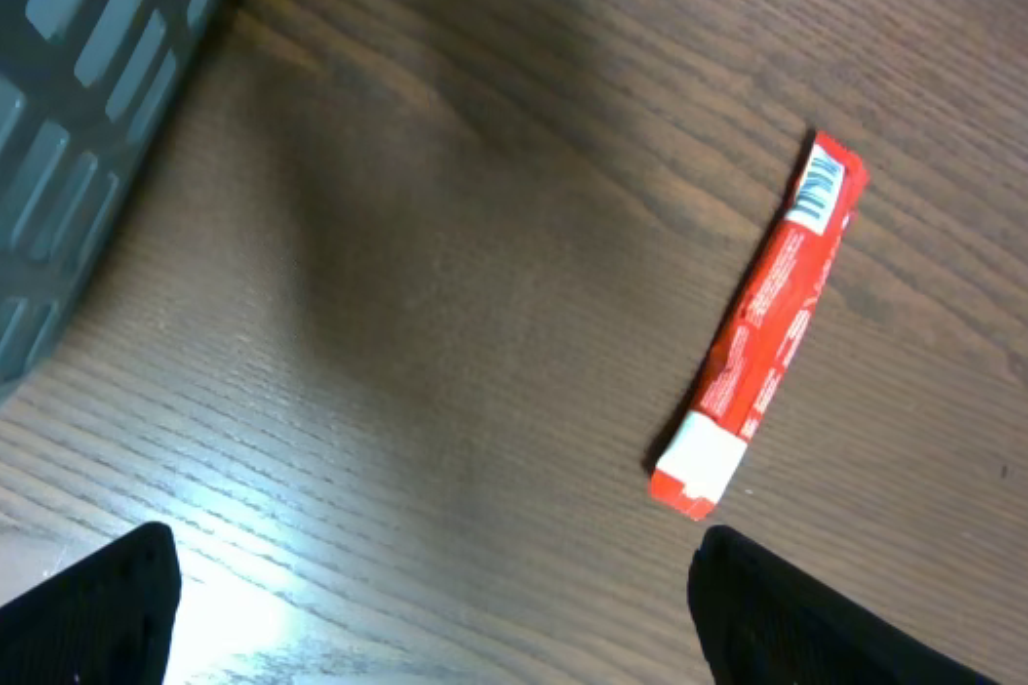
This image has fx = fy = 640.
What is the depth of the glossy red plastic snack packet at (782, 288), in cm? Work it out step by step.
True span ~ 15.5 cm
Edges: (675, 507), (850, 152)
Span in pixels = sqrt((850 - 675)**2 + (507 - 152)**2) = 396 px
Depth = focal length * true span / span in pixels = 640 * 15.5 / 396 = 25.1 cm
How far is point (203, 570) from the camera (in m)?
0.216
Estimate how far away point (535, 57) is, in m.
0.236
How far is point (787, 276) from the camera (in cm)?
23.8
